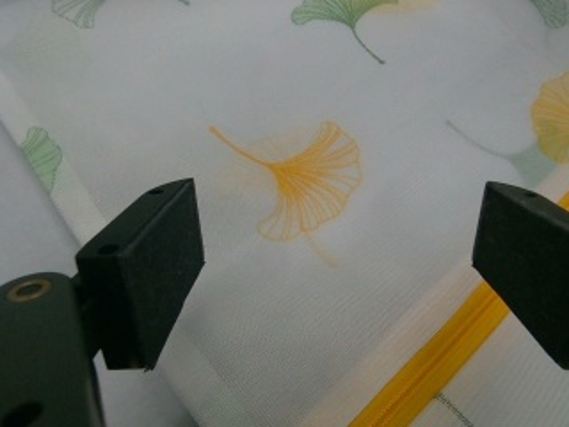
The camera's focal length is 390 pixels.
1. what depth is the surface at (317, 262) at
Use a full sentence.
Seen from the camera, the surface at (317, 262) lies at a depth of 129 mm.
2. Which object has the greater depth, the surface at (514, 128) or the surface at (143, 306)? Use a full sentence.
Of the surface at (514, 128) and the surface at (143, 306), the more distant from the viewpoint is the surface at (514, 128).
3. The surface at (514, 128) is how far from the surface at (400, 56)? Use a full sentence.
The direct distance between the surface at (400, 56) and the surface at (514, 128) works out to 61 mm.
